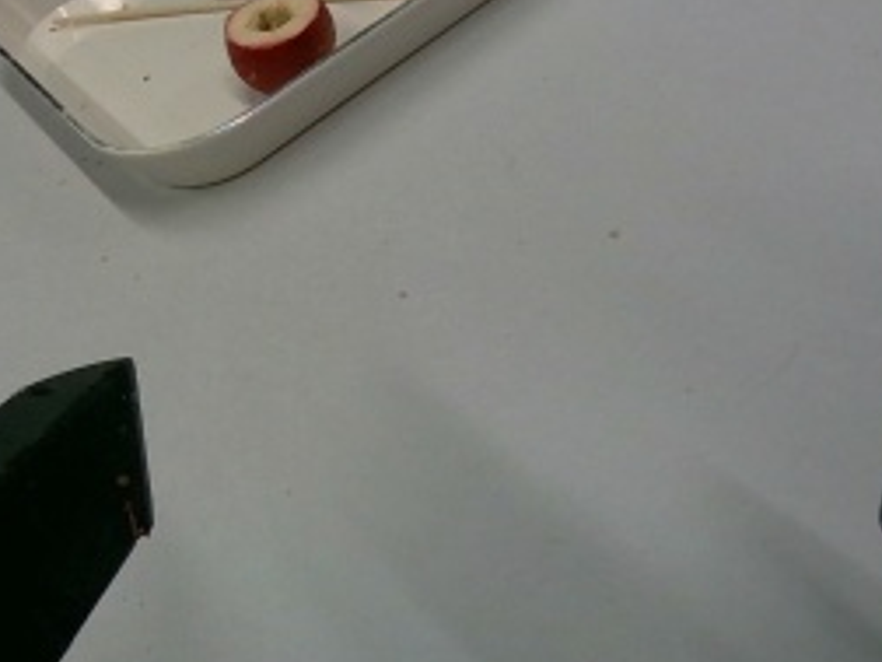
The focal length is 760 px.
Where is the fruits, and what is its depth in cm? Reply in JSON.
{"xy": [281, 40], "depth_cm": 19.4}
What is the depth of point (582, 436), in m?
0.135
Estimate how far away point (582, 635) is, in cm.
11.6
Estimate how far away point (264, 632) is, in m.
0.126
